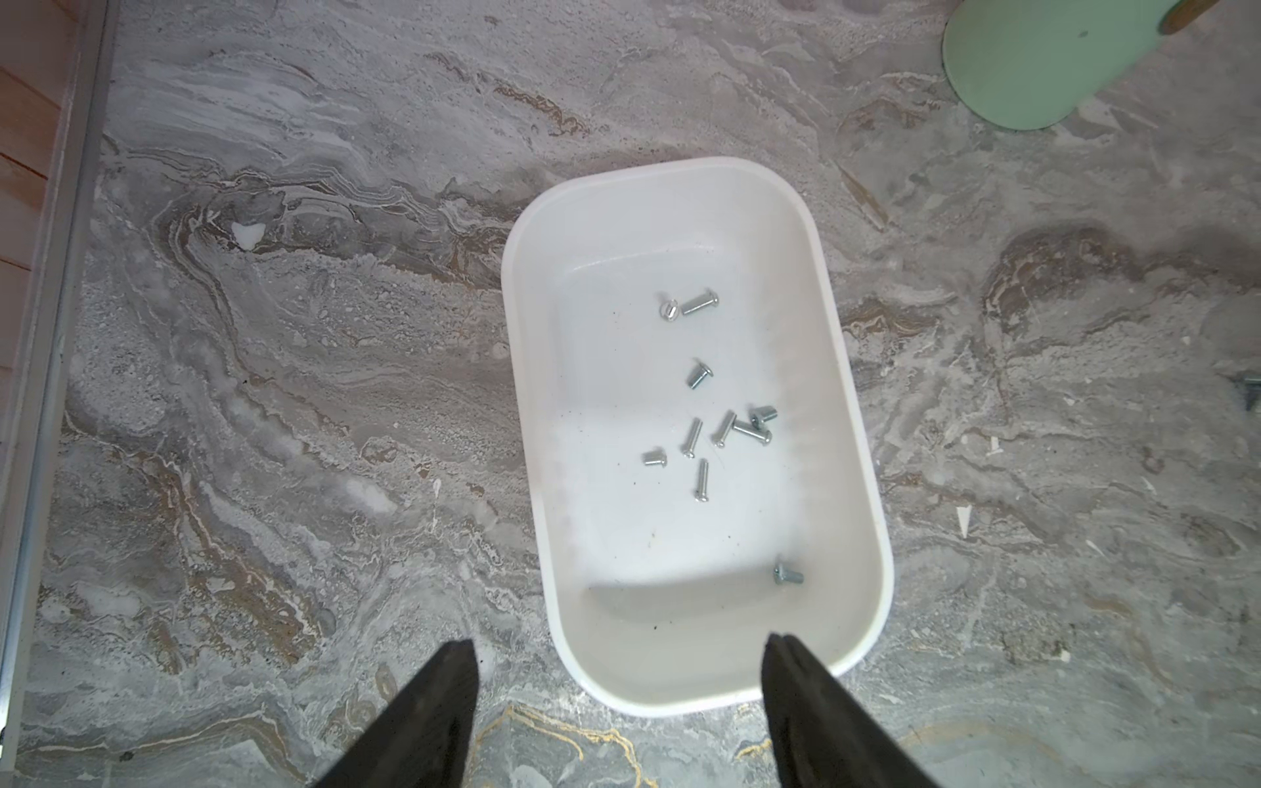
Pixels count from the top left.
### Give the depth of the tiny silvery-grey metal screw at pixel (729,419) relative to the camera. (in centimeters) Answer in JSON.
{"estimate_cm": 26.9}

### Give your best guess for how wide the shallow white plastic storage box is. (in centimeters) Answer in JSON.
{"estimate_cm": 15.8}

